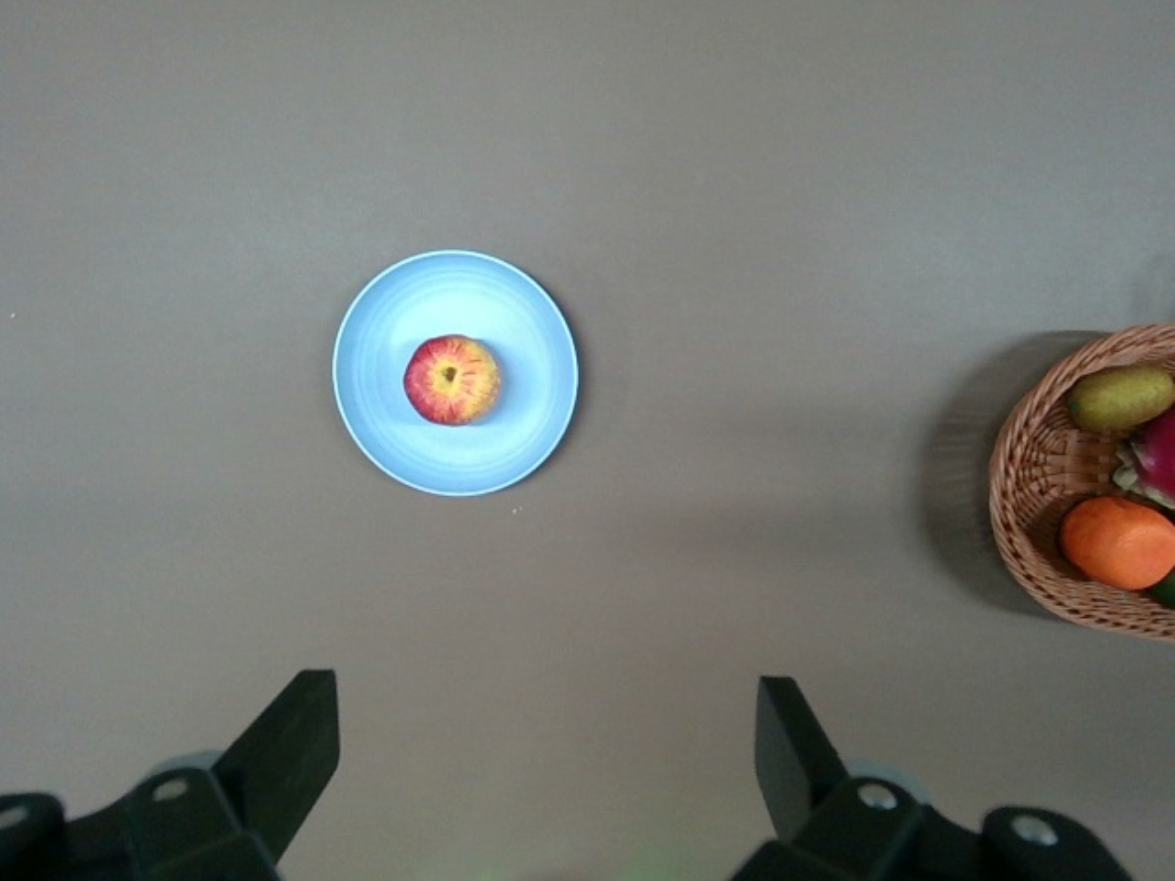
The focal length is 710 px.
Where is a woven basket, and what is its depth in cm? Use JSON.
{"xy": [1051, 463], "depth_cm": 58.9}
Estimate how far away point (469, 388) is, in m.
0.537
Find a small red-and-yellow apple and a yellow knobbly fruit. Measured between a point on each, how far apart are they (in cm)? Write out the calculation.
Small red-and-yellow apple: pixel (450, 377), depth ~ 53.7 cm
Yellow knobbly fruit: pixel (1115, 399), depth ~ 53.1 cm
Gap in the image plane ~ 50.1 cm
Depth gap = 53.7 - 53.1 = 0.6 cm
Total distance = sqrt(gap in the image plane**2 + depth gap**2) = sqrt(50.1**2 + 0.6**2) = 50.1 cm
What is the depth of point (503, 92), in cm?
56.1
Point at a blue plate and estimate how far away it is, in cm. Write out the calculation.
Pixel: (437, 292)
Opposite edges: (456, 250), (456, 494)
Apparent span = 494 - 250 = 244 px
True span ~ 19.8 cm
Distance from the camera = focal length * true span / apparent span = 710 * 19.8 / 244 = 57.6 cm
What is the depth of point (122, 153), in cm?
57.0
